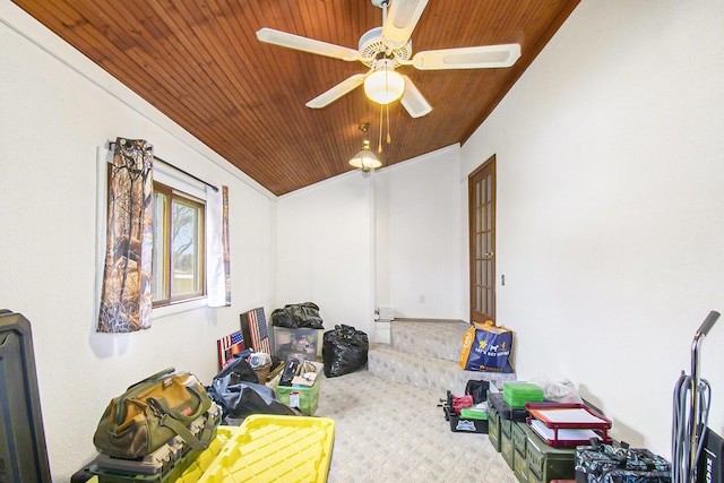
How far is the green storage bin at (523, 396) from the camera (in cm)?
206.4
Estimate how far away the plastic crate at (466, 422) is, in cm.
253.1
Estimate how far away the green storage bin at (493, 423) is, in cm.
233.6
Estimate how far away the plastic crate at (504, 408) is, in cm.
208.6
